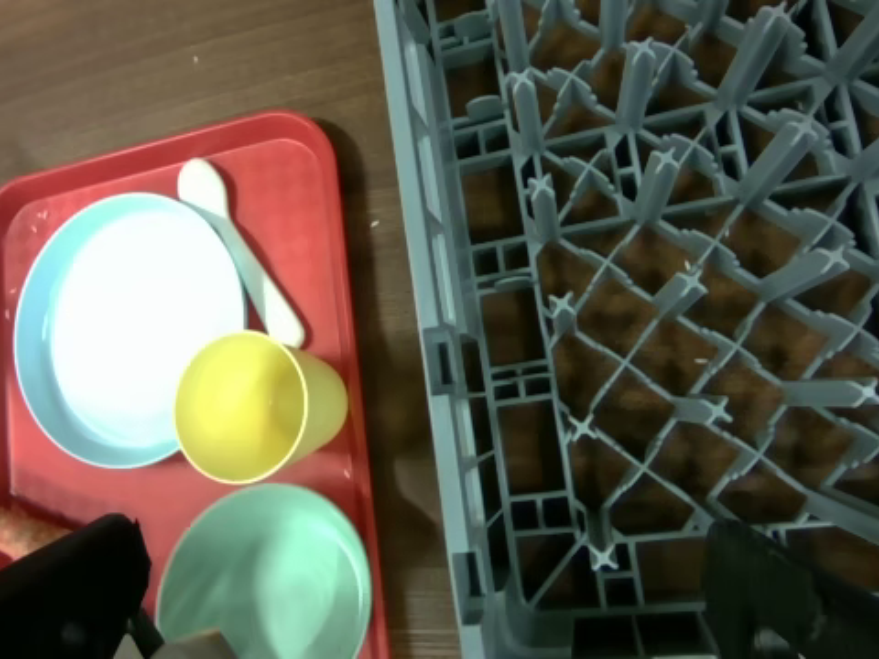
Which answer, right or left, is the true side of the gripper where the yellow cup sits in the camera view?
A) left B) right
Answer:
A
Compared with the right side of the image, does the left side show less or more of the yellow cup?
A) more B) less
Answer:
A
